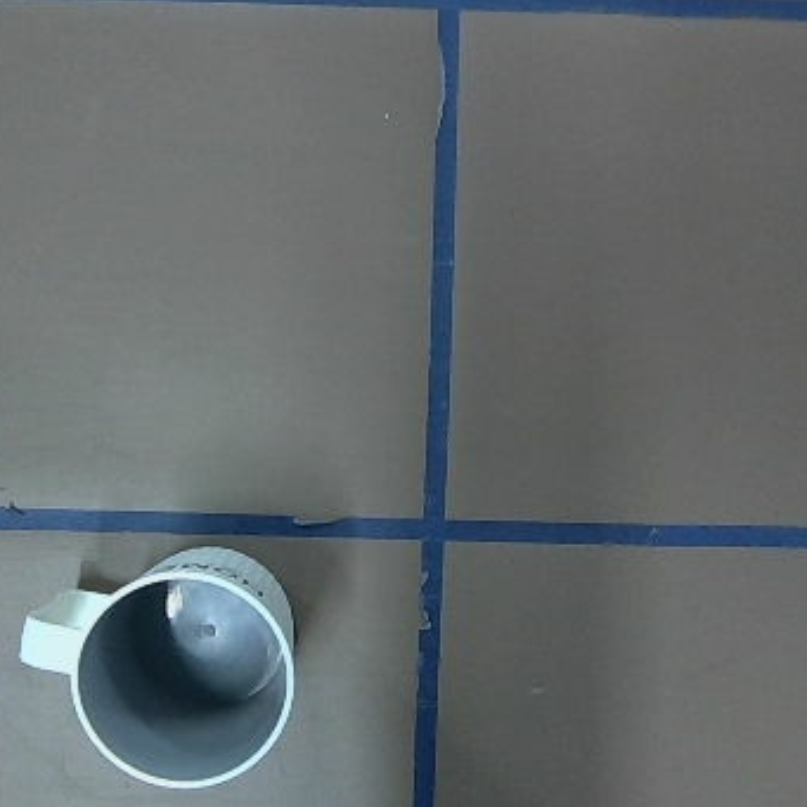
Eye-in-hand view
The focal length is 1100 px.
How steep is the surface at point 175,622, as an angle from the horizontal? 2 deg
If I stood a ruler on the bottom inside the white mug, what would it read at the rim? 0.090 metres
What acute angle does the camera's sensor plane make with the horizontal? 4 deg
